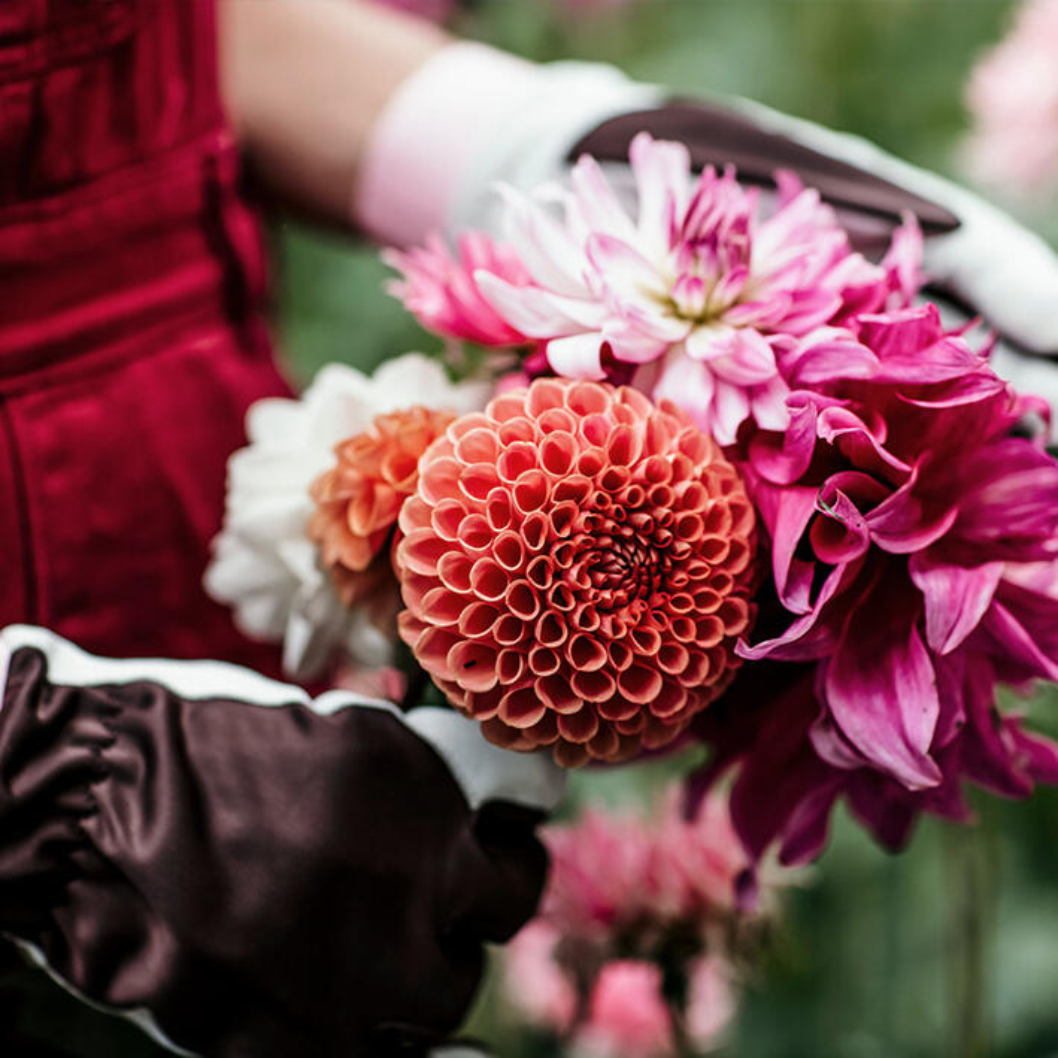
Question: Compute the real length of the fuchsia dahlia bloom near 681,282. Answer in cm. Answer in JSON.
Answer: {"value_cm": 9.8}

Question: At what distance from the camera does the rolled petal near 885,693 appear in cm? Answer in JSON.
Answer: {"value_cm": 46.9}

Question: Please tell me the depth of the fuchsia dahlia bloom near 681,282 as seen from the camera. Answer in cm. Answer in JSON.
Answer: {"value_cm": 48.1}

